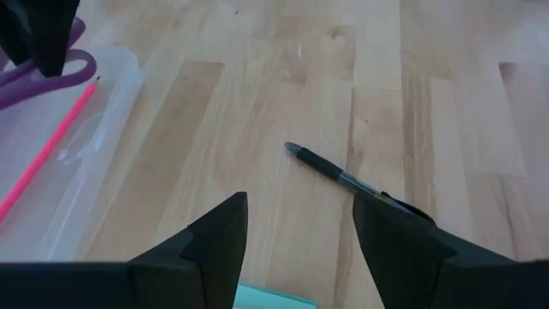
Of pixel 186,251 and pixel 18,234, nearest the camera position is pixel 186,251.
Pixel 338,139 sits 24.5 centimeters from the camera.
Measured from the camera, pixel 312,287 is 18.6 centimeters away.
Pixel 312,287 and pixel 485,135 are 19.5 centimeters apart.
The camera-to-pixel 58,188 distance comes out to 23.7 centimeters.
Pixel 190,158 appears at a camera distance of 24.6 centimeters.
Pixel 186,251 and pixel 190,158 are 19.3 centimeters apart.
